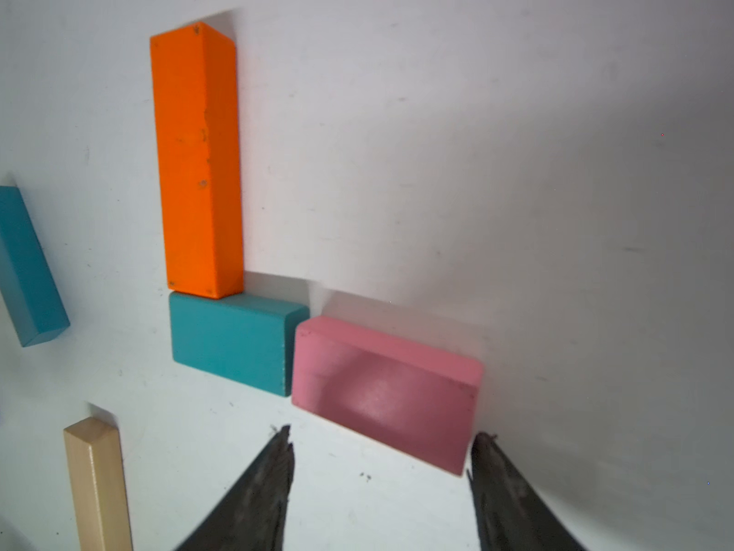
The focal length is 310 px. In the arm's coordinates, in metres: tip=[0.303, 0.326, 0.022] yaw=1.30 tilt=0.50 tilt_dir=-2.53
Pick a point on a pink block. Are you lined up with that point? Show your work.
Pink block: pixel (385, 396)
Going straight down, the gripper lands at: (403, 424)
Gap right in the picture ~ 0.000 m
Gap up in the picture ~ 0.019 m
Picture right, in the arm's axes = (cos(yaw), sin(yaw)) = (cos(1.30), sin(1.30)) = (0.267, 0.964)
Picture up, in the arm's axes = (-sin(yaw), cos(yaw)) = (-0.964, 0.267)
Move = gap right * picture right + gap up * picture up = 0.000 * (0.267, 0.964) + 0.019 * (-0.964, 0.267) = (-0.018, 0.005) m
Target = tip + move = (0.303, 0.326) + (-0.018, 0.005) = (0.285, 0.331) m
Length of the move = sqrt((-0.018)**2 + 0.005**2) = 0.019 m
Lined up (within 0.02 m)? 0.019 < 0.02, so yes
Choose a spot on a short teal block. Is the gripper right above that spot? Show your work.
Short teal block: pixel (229, 343)
Going straight down, the gripper lands at: (403, 424)
Gap right in the picture ~ -0.062 m
Gap up in the picture ~ 0.023 m
Picture right, in the arm's axes = (cos(yaw), sin(yaw)) = (cos(1.30), sin(1.30)) = (0.267, 0.964)
Picture up, in the arm's axes = (-sin(yaw), cos(yaw)) = (-0.964, 0.267)
Move = gap right * picture right + gap up * picture up = -0.062 * (0.267, 0.964) + 0.023 * (-0.964, 0.267) = (-0.039, -0.054) m
Target = tip + move = (0.303, 0.326) + (-0.039, -0.054) = (0.264, 0.272) m
Length of the move = sqrt((-0.039)**2 + (-0.054)**2) = 0.067 m
Lined up (within 0.02 m)? 0.067 >= 0.02, so no
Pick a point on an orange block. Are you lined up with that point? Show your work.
Orange block: pixel (196, 162)
Going straight down, the gripper lands at: (403, 424)
Gap right in the picture ~ -0.073 m
Gap up in the picture ~ 0.084 m
Picture right, in the arm's axes = (cos(yaw), sin(yaw)) = (cos(1.30), sin(1.30)) = (0.267, 0.964)
Picture up, in the arm's axes = (-sin(yaw), cos(yaw)) = (-0.964, 0.267)
Move = gap right * picture right + gap up * picture up = -0.073 * (0.267, 0.964) + 0.084 * (-0.964, 0.267) = (-0.100, -0.048) m
Target = tip + move = (0.303, 0.326) + (-0.100, -0.048) = (0.203, 0.278) m
Length of the move = sqrt((-0.100)**2 + (-0.048)**2) = 0.111 m
Lined up (within 0.02 m)? 0.111 >= 0.02, so no
